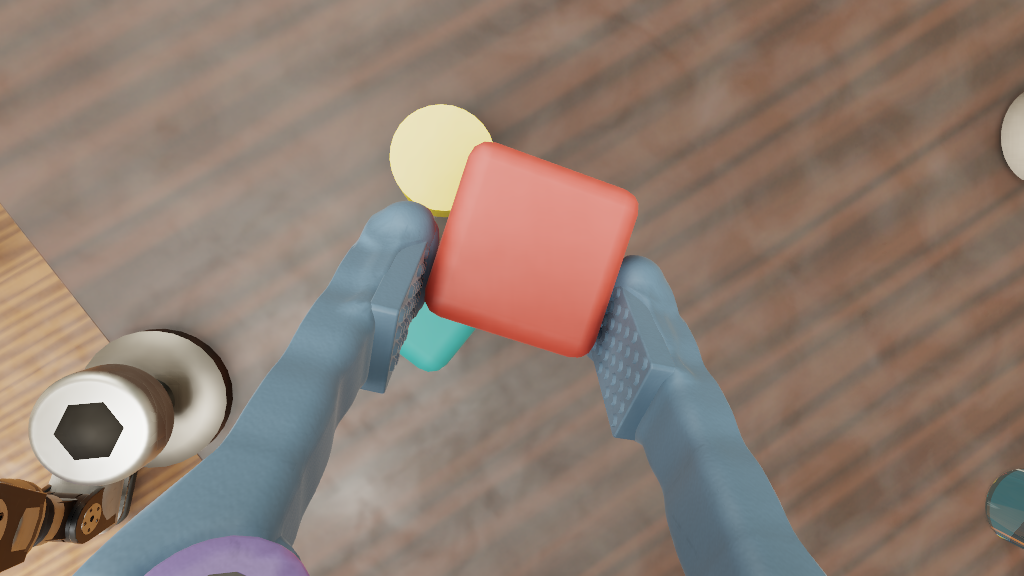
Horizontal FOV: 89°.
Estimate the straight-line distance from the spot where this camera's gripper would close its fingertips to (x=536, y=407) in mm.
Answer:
170

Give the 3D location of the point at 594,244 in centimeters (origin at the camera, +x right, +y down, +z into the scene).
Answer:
(1.9, -1.0, 11.9)

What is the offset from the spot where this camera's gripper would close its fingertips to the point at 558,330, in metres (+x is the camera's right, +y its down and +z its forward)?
(0.010, 0.011, -0.016)

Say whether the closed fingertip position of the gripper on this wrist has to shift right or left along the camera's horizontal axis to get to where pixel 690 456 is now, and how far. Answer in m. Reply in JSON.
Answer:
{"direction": "right", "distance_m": 0.031}

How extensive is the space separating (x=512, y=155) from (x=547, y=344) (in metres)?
0.043

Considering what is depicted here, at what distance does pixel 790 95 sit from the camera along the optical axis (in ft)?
0.984

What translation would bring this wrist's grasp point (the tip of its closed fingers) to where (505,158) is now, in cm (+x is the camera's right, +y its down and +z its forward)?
(-0.2, -2.7, -2.0)

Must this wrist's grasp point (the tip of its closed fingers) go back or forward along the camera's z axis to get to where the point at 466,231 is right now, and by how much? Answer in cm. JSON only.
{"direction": "back", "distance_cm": 2.0}

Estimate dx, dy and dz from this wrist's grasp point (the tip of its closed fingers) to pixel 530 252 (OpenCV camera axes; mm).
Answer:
(3, -6, -18)

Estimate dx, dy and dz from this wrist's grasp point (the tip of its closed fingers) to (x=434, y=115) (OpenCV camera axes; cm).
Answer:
(-3.6, -7.6, 10.2)

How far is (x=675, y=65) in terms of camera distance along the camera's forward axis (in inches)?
11.43

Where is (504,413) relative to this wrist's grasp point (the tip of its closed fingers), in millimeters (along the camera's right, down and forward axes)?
(-5, 71, 153)

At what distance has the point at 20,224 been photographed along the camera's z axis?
0.831 feet

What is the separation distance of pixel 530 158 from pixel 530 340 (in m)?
0.041

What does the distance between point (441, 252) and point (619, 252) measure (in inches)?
1.60

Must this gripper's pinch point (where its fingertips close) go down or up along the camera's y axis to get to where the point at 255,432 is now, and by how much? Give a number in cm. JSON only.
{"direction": "down", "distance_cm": 2.1}

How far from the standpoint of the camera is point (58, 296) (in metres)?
0.966

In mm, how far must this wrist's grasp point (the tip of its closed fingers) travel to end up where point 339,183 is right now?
170

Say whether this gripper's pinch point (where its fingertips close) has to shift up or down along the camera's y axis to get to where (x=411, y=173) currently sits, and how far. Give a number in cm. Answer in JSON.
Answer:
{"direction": "up", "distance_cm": 5.0}

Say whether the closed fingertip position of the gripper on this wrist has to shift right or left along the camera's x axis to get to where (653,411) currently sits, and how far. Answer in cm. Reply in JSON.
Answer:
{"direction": "right", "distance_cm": 2.8}
